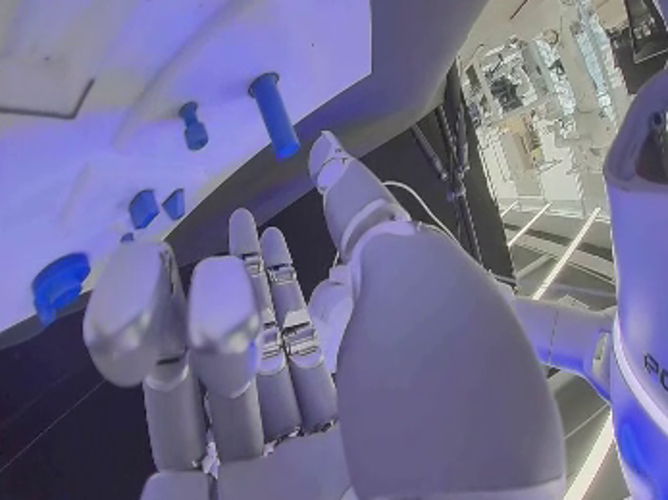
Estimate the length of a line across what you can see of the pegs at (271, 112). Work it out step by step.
True size ≈ 4.8 cm
Endpoints: (260, 75), (286, 157)
Size in pixels = sqrt((286 - 260)^2 + (157 - 75)^2) = 86 px
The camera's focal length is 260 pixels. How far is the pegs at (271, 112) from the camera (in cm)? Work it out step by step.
Distance from the camera = focal length * true size / size in pixels = 260 * 4.8 / 86 = 14.5 cm
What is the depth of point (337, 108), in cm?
27.7
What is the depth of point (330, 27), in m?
0.139
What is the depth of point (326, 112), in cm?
26.8
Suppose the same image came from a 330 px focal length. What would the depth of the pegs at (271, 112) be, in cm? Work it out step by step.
Distance from the camera = focal length * true size / size in pixels = 330 * 4.8 / 86 = 18.4 cm
